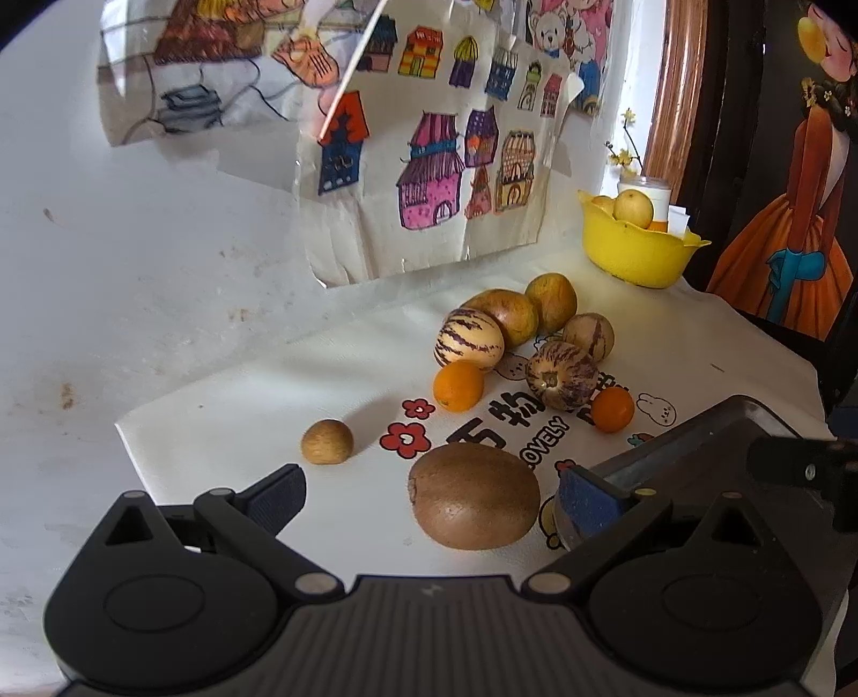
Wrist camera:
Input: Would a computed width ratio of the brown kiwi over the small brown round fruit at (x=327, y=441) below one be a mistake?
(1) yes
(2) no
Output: 1
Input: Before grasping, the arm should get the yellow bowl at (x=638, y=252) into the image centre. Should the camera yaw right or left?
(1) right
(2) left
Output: 1
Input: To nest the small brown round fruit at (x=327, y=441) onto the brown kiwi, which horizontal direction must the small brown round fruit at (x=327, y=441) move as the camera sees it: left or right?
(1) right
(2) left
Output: 1
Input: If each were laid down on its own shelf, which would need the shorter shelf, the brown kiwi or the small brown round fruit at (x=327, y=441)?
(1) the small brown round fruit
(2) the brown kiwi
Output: 1
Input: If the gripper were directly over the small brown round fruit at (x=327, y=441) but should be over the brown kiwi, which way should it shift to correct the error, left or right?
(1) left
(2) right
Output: 2
